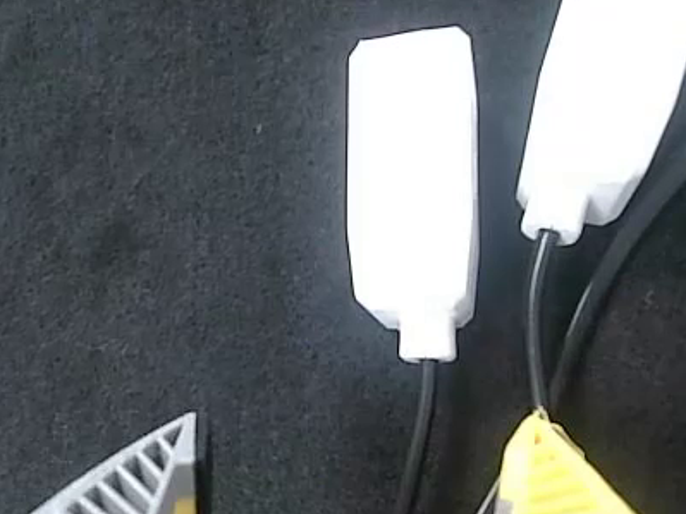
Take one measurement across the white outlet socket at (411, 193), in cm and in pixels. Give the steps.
Actual size ≈ 5.8 cm
Opposite edges: (409, 32), (414, 362)
Size in the image = √((414 − 409)² + (362 − 32)²) = 330 px
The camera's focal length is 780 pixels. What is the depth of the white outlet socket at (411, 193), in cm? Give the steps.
Distance = focal length × actual size / size in the image = 780 × 5.8 / 330 = 13.7 cm
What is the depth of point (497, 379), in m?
0.148
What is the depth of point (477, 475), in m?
0.145
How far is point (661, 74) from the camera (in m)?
0.136
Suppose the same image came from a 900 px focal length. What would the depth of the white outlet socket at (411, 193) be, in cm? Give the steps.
Distance = focal length × actual size / size in the image = 900 × 5.8 / 330 = 15.8 cm
